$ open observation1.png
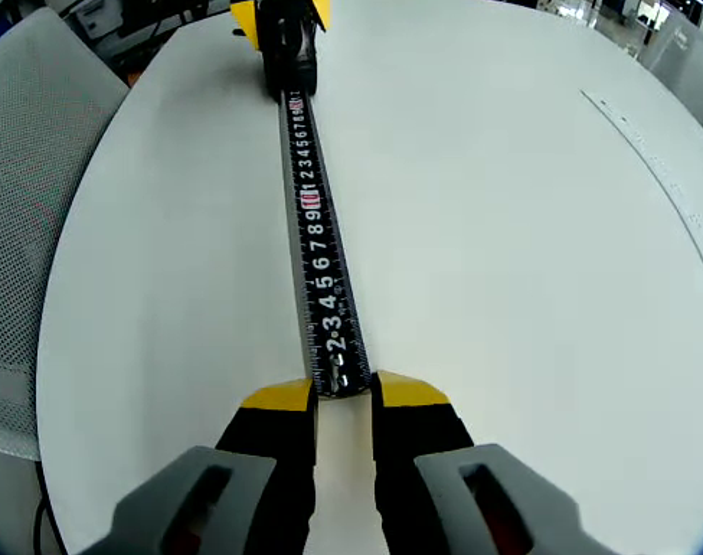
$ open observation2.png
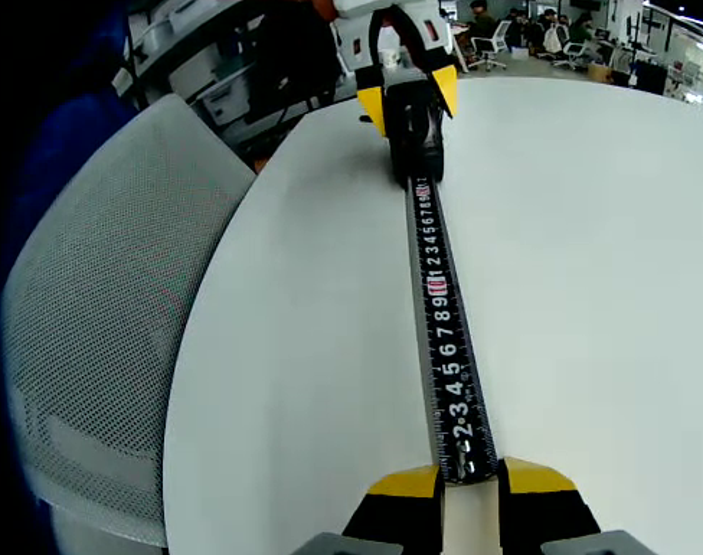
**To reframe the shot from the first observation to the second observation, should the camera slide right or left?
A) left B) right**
A

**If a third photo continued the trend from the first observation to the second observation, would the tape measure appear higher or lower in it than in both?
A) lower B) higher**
A

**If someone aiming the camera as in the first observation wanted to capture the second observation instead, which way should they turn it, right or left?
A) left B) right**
A

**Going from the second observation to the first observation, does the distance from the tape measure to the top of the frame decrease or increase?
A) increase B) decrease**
B

